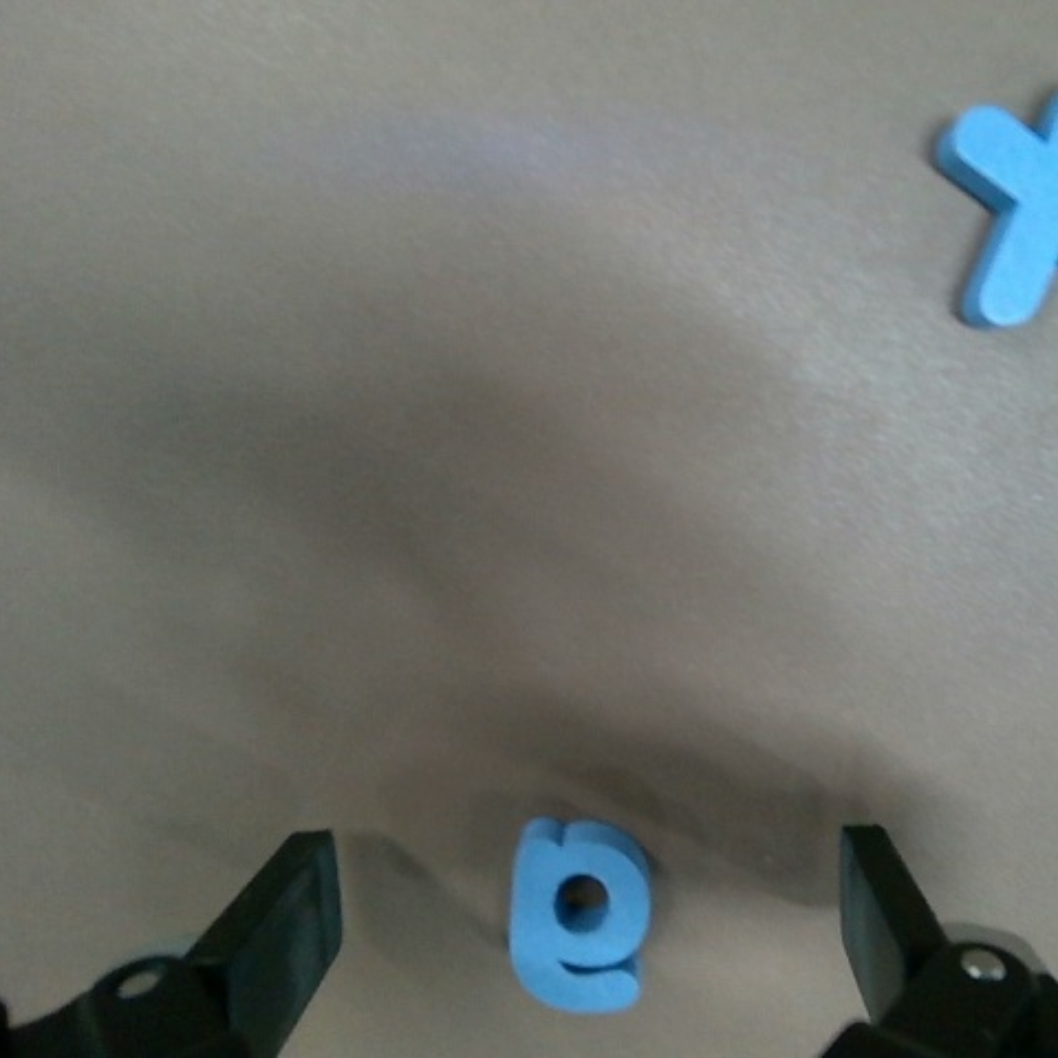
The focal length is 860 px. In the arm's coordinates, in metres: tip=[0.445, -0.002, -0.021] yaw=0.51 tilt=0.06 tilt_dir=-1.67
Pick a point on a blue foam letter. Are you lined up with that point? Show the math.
Blue foam letter: pixel (583, 911)
Where the gripper would land: (592, 843)
Gap right in the image: about 0.000 m
Gap up in the image: about -0.004 m
Image right, in the arm's axes = (cos(yaw), sin(yaw)) = (cos(0.51), sin(0.51)) = (0.873, 0.488)
Image up, in the arm's axes = (-sin(yaw), cos(yaw)) = (-0.488, 0.873)
Move = gap right * image right + gap up * image up = 0.000 * (0.873, 0.488) + (-0.004) * (-0.488, 0.873) = (0.002, -0.003) m
Goal = tip + move = (0.445, -0.002) + (0.002, -0.003) = (0.447, -0.005) m
Length of the move = sqrt(0.002^2 + (-0.003)^2) = 0.004 m
Lined up (within 0.02 m)? 0.004 < 0.02, so yes
